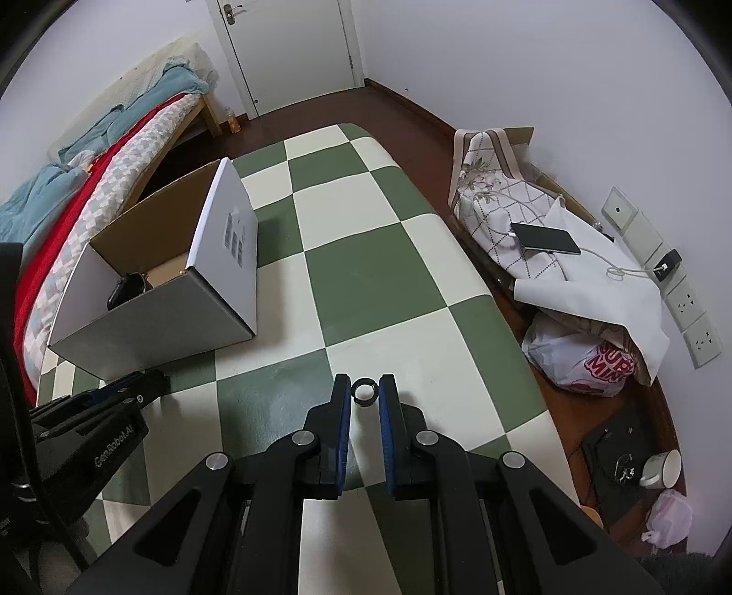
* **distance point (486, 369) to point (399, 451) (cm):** 9.3
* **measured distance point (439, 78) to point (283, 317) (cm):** 130.6
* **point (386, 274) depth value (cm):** 18.4
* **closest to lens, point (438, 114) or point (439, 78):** point (439, 78)
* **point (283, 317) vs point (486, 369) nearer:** point (486, 369)
